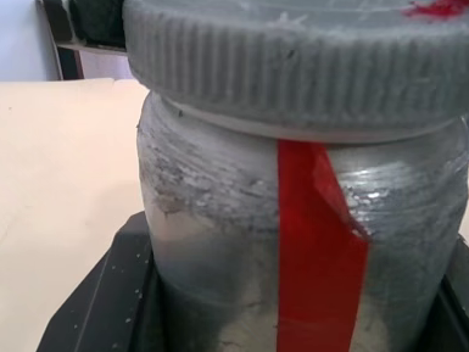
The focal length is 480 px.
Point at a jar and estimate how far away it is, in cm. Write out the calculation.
Pixel: (305, 297)
Edge pixels: (146, 215), (461, 215)
Size in the image = 461 - 146 = 315 px
True size ≈ 4.1 cm
Distance from the camera = focal length × true size / size in the image = 480 × 4.1 / 315 = 6.2 cm
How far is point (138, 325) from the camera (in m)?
0.06
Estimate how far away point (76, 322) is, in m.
0.06
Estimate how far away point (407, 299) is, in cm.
6.1
